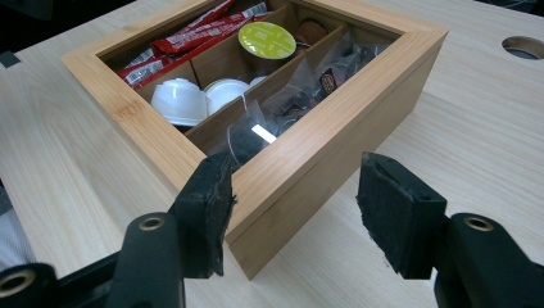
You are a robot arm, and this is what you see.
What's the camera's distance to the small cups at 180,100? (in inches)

~8.2 inches

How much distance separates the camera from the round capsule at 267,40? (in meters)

~0.252 meters

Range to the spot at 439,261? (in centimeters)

~6.8 centimeters

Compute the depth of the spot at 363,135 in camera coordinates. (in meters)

~0.206 meters

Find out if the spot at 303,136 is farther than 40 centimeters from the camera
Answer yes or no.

No

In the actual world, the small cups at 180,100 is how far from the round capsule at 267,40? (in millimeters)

~100 millimeters

